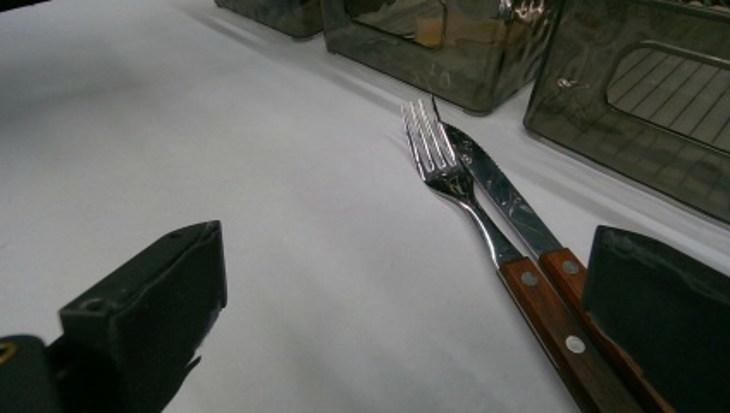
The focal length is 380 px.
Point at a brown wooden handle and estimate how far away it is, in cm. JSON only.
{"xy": [600, 391], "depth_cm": 11.3}
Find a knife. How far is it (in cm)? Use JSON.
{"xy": [563, 269], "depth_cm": 14.2}
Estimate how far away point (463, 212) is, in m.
0.17
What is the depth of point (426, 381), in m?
0.12
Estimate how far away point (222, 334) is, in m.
0.14
